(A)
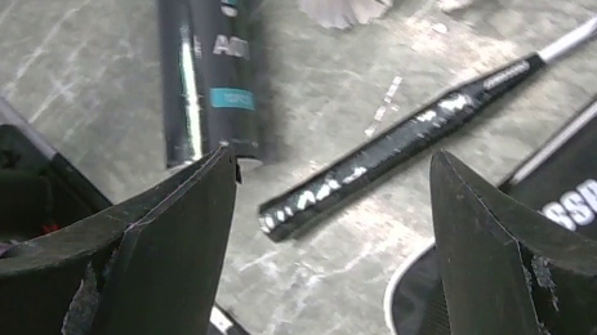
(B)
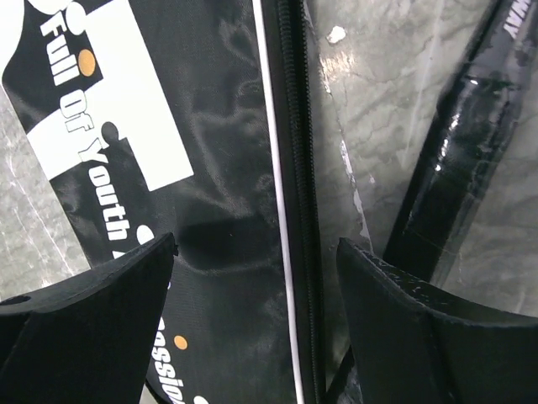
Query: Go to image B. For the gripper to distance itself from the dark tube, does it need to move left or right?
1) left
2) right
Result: 1
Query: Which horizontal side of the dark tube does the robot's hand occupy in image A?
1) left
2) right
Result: 2
